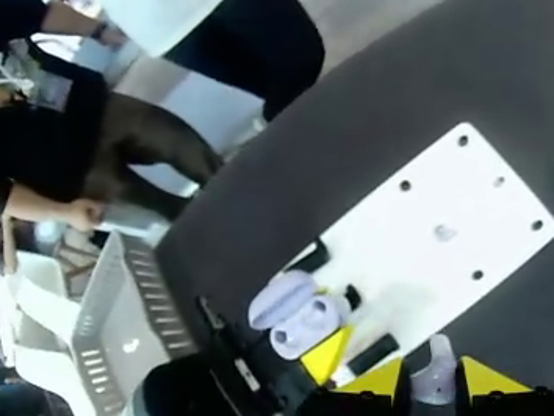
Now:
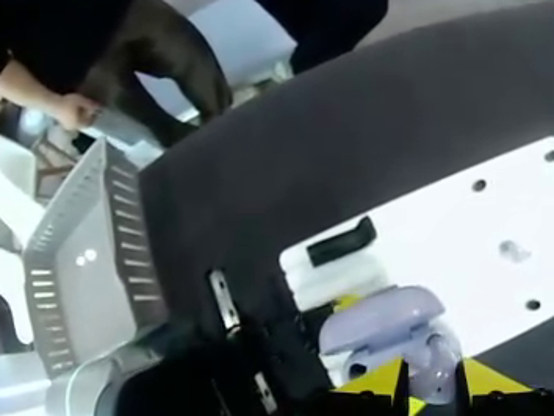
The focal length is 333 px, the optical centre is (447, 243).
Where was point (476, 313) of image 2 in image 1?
[429, 292]
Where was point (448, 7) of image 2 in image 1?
[395, 22]
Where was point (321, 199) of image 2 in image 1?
[289, 232]
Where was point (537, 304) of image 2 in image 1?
[480, 273]
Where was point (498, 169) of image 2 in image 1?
[418, 167]
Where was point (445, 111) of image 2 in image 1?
[367, 133]
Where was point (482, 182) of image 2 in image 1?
[406, 182]
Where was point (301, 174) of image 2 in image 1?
[271, 217]
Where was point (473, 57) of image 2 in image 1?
[381, 77]
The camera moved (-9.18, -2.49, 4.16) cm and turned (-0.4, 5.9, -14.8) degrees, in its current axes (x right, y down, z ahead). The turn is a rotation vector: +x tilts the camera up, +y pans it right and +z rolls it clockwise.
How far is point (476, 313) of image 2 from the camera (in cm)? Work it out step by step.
Same point in image 1: (429, 292)
Lens distortion: small
With the camera's turn undone = (429, 292) rotated by (0.4, -5.9, 14.8) degrees = (383, 280)
Disparity in x = 383 - 476 = -93 px
Pixels from centre = 383 - 447 = -64 px
Depth = (focal length * move right - pixels from centre * move ahead) / disparity = (333 * (-9.18) - (-64) * 4.16) / (-93) = (-3056.94 - (-266.24)) / (-93) = -2790.7 / (-93) = 30.0 cm
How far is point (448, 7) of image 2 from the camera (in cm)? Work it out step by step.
Same point in image 1: (395, 22)
Lens distortion: too large to triangulate
Depth by eye ≈ 107.9 cm
